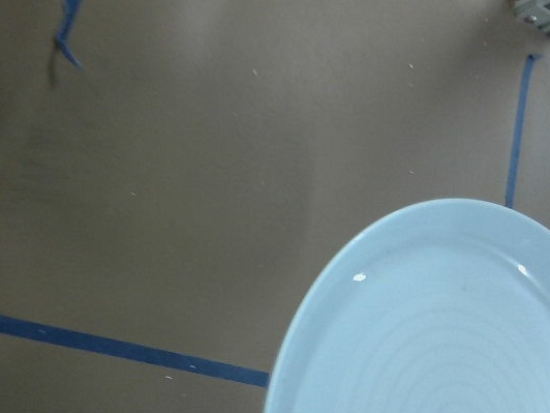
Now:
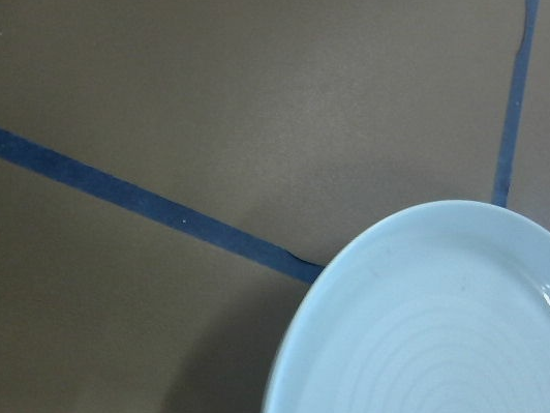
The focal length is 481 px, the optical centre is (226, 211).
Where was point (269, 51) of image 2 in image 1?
hidden
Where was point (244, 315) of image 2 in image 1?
out of view
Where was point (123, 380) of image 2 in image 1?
out of view
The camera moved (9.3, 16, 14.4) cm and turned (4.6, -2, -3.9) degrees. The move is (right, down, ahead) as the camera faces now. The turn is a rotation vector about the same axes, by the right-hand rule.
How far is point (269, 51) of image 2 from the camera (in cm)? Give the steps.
Same point in image 1: hidden, so can't triangulate
Estimated depth ≈ 21.3 cm
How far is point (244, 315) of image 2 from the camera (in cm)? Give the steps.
Same point in image 1: out of view, so can't triangulate
Estimated depth ≈ 18.9 cm
